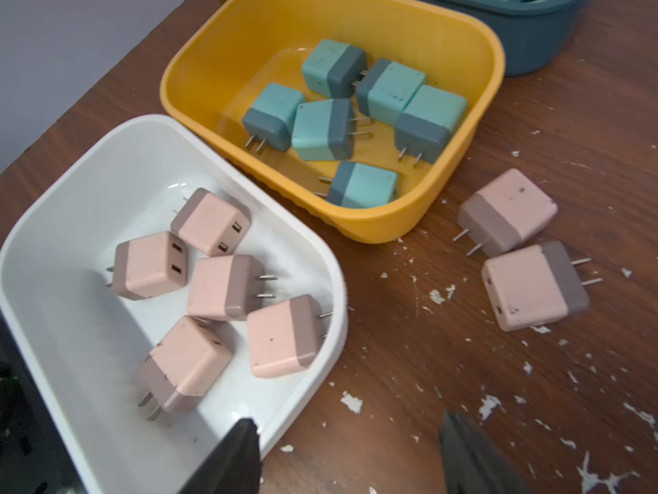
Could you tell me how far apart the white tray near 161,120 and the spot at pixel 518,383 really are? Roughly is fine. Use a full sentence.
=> A straight line from the white tray near 161,120 to the spot at pixel 518,383 would be 12 inches long.
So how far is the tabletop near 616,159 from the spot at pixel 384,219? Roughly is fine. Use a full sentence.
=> A straight line from the tabletop near 616,159 to the spot at pixel 384,219 would be 8 inches long.
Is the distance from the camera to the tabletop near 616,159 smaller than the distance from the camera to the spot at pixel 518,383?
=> no
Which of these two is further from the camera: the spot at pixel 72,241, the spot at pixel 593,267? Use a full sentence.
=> As for the spot at pixel 72,241 and the spot at pixel 593,267, the farther away is the spot at pixel 72,241.
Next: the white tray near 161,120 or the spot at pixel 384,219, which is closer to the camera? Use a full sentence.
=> In this photo, of the white tray near 161,120 and the spot at pixel 384,219, the one closer to the camera is the spot at pixel 384,219.
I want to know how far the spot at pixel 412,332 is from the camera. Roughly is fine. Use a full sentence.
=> Along the camera's viewing axis, the spot at pixel 412,332 is 9 inches out.
